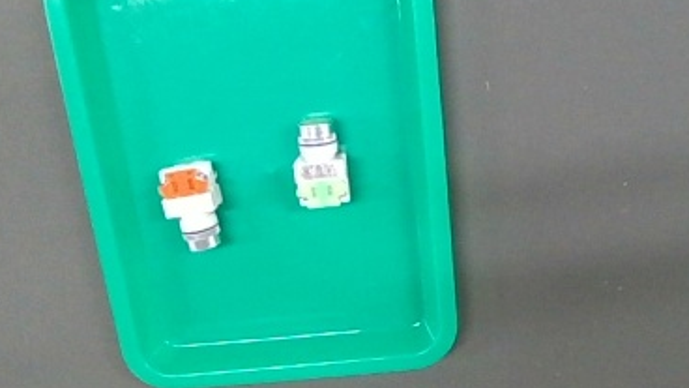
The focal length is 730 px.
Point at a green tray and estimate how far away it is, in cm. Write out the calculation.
Location: (197, 45)
Endpoints: (80, 174), (442, 139)
Apparent span = √((442 - 80)² + (174 - 139)²) = 364 px
True span ≈ 26.2 cm
Depth = focal length × true span / apparent span = 730 × 26.2 / 364 = 52.5 cm
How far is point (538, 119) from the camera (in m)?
0.546
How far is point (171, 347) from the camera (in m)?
0.591
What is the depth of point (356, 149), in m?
0.550
